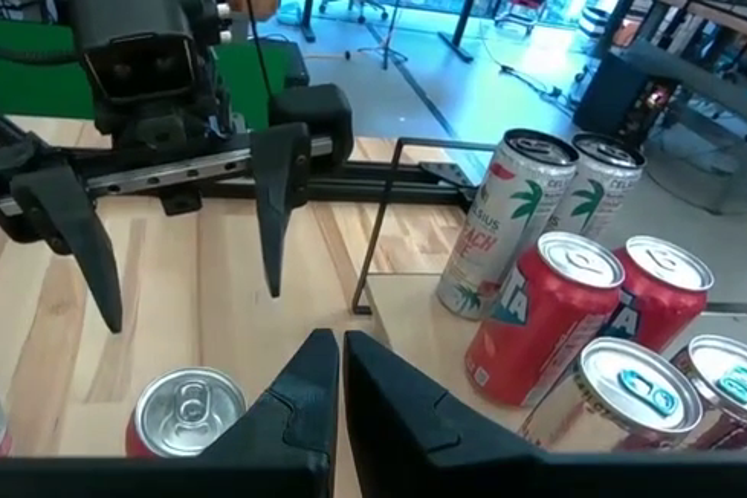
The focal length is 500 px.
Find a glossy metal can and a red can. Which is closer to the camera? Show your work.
Glossy metal can: at (188, 410), depth: about 24.2 cm
Red can: at (555, 306), depth: about 30.3 cm
Compare the depths: 24.2 < 30.3
Closer to the camera: glossy metal can
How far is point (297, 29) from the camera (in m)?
4.031
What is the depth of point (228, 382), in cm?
25.7
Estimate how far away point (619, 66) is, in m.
2.975
